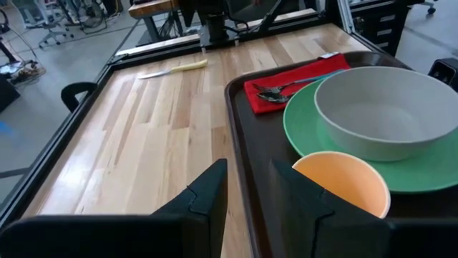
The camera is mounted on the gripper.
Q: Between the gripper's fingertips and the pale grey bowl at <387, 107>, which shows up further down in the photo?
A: In the photo, the gripper's fingertips appear further down.
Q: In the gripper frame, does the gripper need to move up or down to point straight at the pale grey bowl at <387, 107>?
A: To aim directly at the pale grey bowl at <387, 107>, the end effector must shift, in its own frame, down.
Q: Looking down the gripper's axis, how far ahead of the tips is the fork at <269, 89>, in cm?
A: Ignoring sideways offset, the fork at <269, 89> is ahead of the fingertips along the gripper's pointing direction by 40.0 centimeters.
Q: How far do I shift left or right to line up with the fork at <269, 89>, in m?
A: Centering the tool tip on the fork at <269, 89> calls for a sideways translation of 0.072 meters to the right.
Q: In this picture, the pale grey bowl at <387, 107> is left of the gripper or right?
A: Measured against the claw, the pale grey bowl at <387, 107> lies right.
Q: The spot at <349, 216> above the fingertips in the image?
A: Nope.
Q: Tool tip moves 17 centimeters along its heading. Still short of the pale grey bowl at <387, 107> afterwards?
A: Yep.
